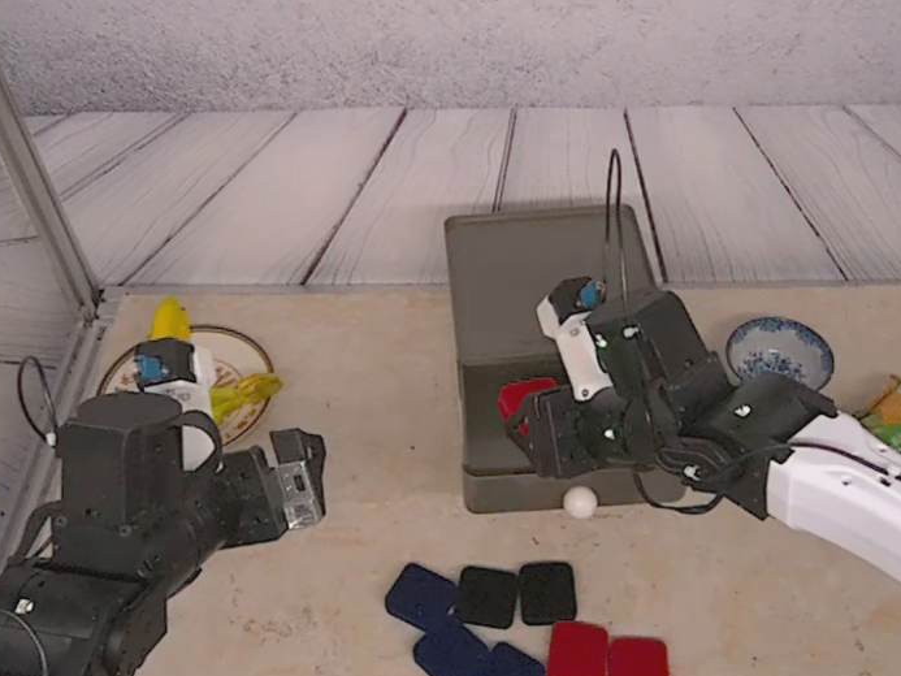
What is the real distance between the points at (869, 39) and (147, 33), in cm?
74.6
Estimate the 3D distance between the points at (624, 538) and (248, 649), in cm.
38.6
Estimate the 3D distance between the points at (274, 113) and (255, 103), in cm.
2.3
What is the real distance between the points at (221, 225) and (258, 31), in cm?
27.5
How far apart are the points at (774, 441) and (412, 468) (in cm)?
57.2
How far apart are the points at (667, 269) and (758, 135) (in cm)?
21.4
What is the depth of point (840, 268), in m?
1.266
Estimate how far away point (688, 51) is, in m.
1.030
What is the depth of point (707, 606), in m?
0.967
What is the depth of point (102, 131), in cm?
109.7
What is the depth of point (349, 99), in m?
1.071
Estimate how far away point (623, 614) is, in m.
0.958
